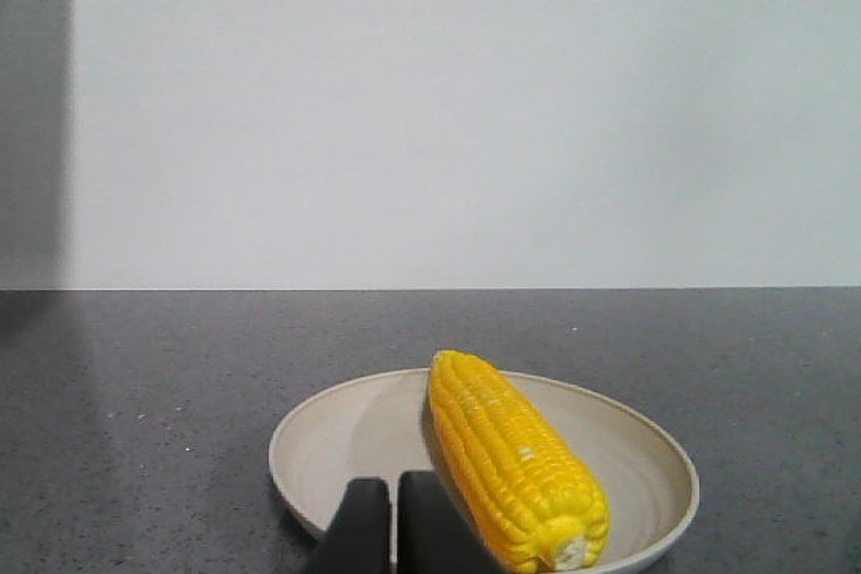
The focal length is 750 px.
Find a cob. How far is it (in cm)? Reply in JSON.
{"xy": [533, 496], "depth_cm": 28.2}
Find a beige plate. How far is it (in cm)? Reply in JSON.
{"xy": [364, 426], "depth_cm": 40.3}
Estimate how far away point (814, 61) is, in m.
0.67
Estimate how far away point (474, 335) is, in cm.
57.8
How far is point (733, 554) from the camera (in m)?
0.32
